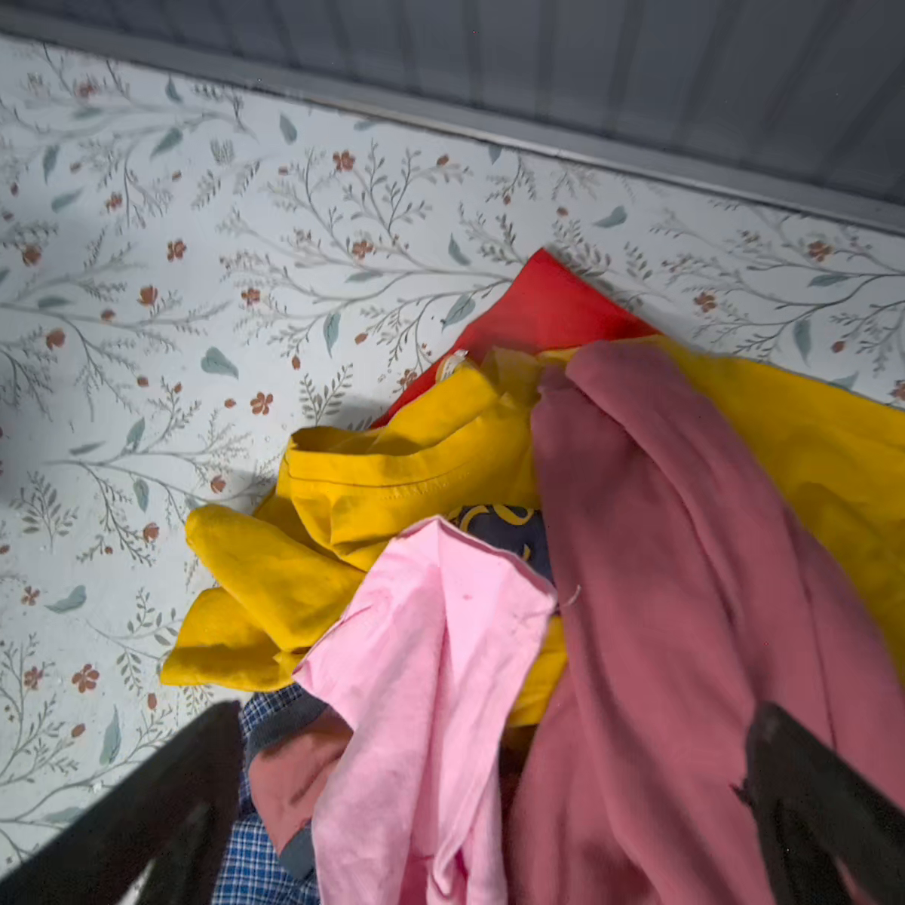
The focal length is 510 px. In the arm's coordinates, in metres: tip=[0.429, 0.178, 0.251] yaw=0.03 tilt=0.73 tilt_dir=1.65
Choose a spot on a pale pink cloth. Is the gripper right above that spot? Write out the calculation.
Pale pink cloth: pixel (418, 667)
Where the gripper would land: (499, 655)
Error right in the image ≈ -0.035 m
Error up in the image ≈ -0.008 m
Image right, in the arm's axes = (cos(yaw), sin(yaw)) = (cos(0.03), sin(0.03)) = (1.000, 0.030)
Image up, in the arm's axes = (-sin(yaw), cos(yaw)) = (-0.030, 1.000)
Move = error right × image right + error up × image up = -0.035 × (1.000, 0.030) + (-0.008) × (-0.030, 1.000) = (-0.035, -0.009) m
Goal = tip + move = (0.429, 0.178) + (-0.035, -0.009) = (0.394, 0.169) m
Distance to move = √((-0.035)² + (-0.009)²) = 0.036 m
Lined up (within 0.02 m)? 0.036 ≥ 0.02, so no
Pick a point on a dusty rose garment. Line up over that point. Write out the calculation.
Dusty rose garment: pixel (715, 617)
Where the gripper would land: (499, 655)
Error right in the image ≈ 0.086 m
Error up in the image ≈ 0.012 m
Image right, in the arm's axes = (cos(yaw), sin(yaw)) = (cos(0.03), sin(0.03)) = (1.000, 0.030)
Image up, in the arm's axes = (-sin(yaw), cos(yaw)) = (-0.030, 1.000)
Move = error right × image right + error up × image up = 0.086 × (1.000, 0.030) + 0.012 × (-0.030, 1.000) = (0.086, 0.015) m
Goal = tip + move = (0.429, 0.178) + (0.086, 0.015) = (0.515, 0.193) m
Distance to move = √(0.086² + 0.015²) = 0.087 m
Lined up before moving (within 0.02 m)? 0.087 ≥ 0.02, so no
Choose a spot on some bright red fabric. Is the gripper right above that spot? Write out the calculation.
Bright red fabric: pixel (549, 312)
Where the gripper would land: (499, 655)
Error right in the image ≈ 0.034 m
Error up in the image ≈ 0.199 m
Image right, in the arm's axes = (cos(yaw), sin(yaw)) = (cos(0.03), sin(0.03)) = (1.000, 0.030)
Image up, in the arm's axes = (-sin(yaw), cos(yaw)) = (-0.030, 1.000)
Move = error right × image right + error up × image up = 0.034 × (1.000, 0.030) + 0.199 × (-0.030, 1.000) = (0.028, 0.200) m
Goal = tip + move = (0.429, 0.178) + (0.028, 0.200) = (0.457, 0.378) m
Distance to move = √(0.028² + 0.200²) = 0.202 m
Lined up (within 0.02 m)? 0.202 ≥ 0.02, so no
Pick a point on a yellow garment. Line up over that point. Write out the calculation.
Yellow garment: pixel (861, 463)
Where the gripper would land: (499, 655)
Error right in the image ≈ 0.240 m
Error up in the image ≈ 0.097 m
Image right, in the arm's axes = (cos(yaw), sin(yaw)) = (cos(0.03), sin(0.03)) = (1.000, 0.030)
Image up, in the arm's axes = (-sin(yaw), cos(yaw)) = (-0.030, 1.000)
Move = error right × image right + error up × image up = 0.240 × (1.000, 0.030) + 0.097 × (-0.030, 1.000) = (0.237, 0.104) m
Goal = tip + move = (0.429, 0.178) + (0.237, 0.104) = (0.666, 0.282) m
Distance to move = √(0.237² + 0.104²) = 0.259 m
Lined up before moving (within 0.02 m)? 0.259 ≥ 0.02, so no
